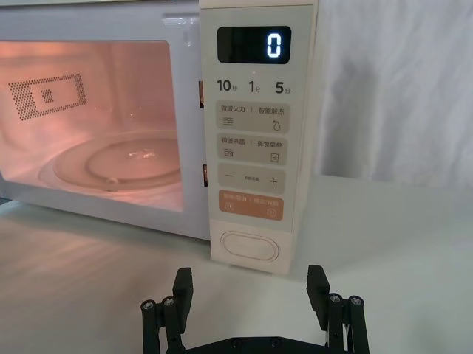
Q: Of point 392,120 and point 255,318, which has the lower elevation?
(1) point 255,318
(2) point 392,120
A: 1
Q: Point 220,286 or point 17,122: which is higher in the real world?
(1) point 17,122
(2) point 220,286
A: 1
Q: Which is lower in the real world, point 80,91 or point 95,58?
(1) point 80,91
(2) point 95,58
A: 1
